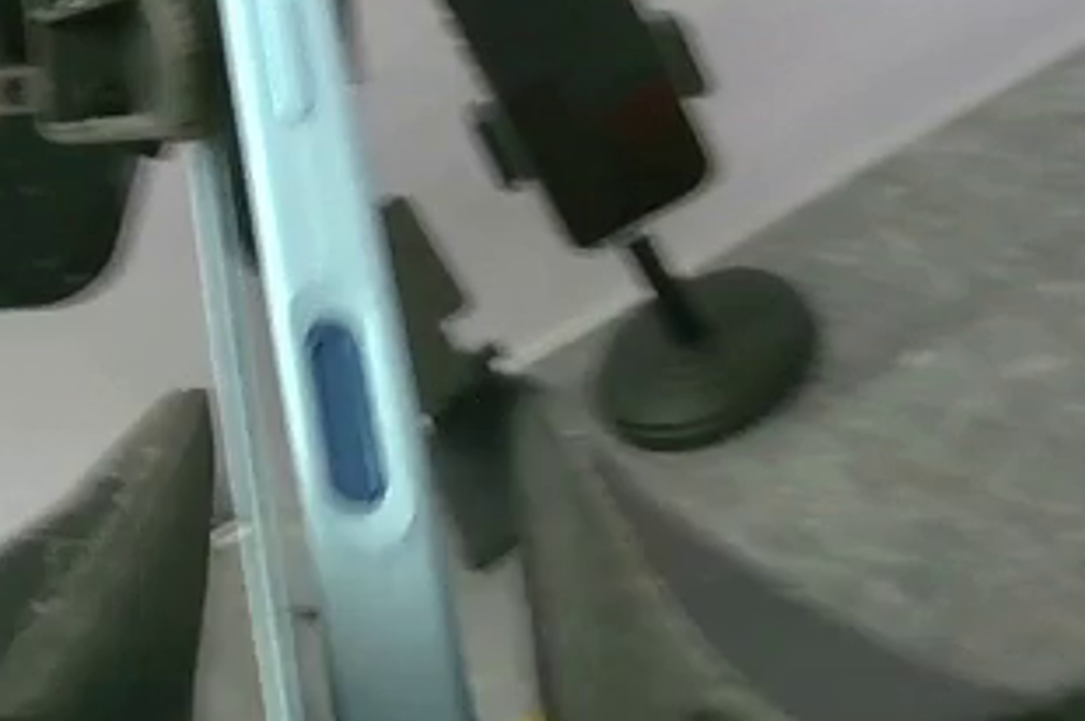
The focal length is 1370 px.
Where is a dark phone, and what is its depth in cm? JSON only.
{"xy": [575, 68], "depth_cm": 53.6}
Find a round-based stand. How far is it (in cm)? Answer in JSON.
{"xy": [666, 390], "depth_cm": 64.1}
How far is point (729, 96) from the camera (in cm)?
78.0
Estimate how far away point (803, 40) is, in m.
0.770
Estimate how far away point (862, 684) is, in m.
0.074
